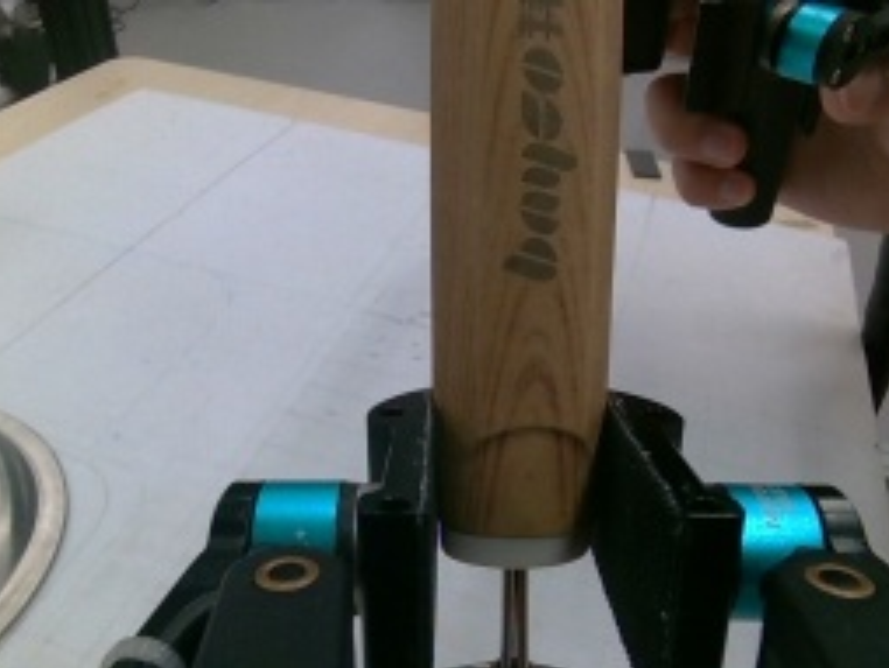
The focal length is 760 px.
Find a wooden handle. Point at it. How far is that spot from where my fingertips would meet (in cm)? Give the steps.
Where the fingertips would meet: at (509, 470), depth ≈ 11.4 cm
Wooden handle: at (523, 106), depth ≈ 8.0 cm
Ahead = object depth - fingertip depth = 8.0 - 11.4 = -3.4 cm
Right of the fingertips ≈ -0.1 cm
Down from the fingertips ≈ -4.0 cm
Distance = √(ahead² + right² + down²) = √((-3.4)² + (-0.1)² + (-4.0)²) = 5.3 cm
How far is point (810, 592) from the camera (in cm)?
6.4
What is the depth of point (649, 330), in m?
0.385
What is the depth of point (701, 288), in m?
0.419
